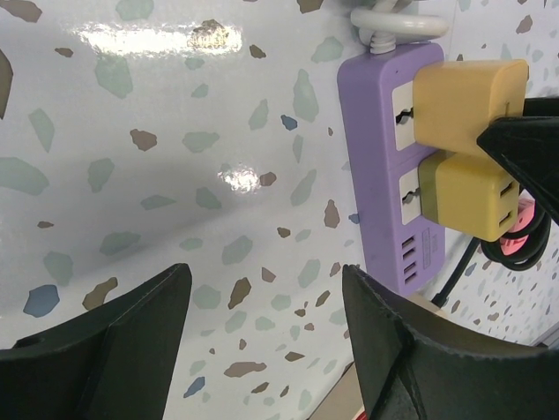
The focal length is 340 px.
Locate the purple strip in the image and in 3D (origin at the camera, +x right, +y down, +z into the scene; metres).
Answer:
[376, 175], at (0.055, -0.020, 0.194)

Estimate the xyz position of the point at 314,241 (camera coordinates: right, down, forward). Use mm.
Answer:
(22, 20, 218)

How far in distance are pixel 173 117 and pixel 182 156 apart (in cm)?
1.8

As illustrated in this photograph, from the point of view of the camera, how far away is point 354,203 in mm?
226

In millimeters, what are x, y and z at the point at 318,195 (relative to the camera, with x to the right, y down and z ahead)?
(24, -9, 208)

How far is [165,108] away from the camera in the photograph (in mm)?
148

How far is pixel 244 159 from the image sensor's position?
0.175 meters

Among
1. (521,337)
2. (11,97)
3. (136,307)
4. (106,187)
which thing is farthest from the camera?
(521,337)

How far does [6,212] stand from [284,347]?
0.583 feet

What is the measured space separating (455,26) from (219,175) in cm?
18.4

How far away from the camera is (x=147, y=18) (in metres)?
0.134

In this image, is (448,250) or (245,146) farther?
(448,250)

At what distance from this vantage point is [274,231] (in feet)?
0.655

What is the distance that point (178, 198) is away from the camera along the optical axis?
0.164 meters

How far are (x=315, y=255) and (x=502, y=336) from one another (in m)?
0.391

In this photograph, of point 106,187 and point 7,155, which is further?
point 106,187

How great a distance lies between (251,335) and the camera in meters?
0.217

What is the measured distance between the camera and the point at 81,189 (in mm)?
141
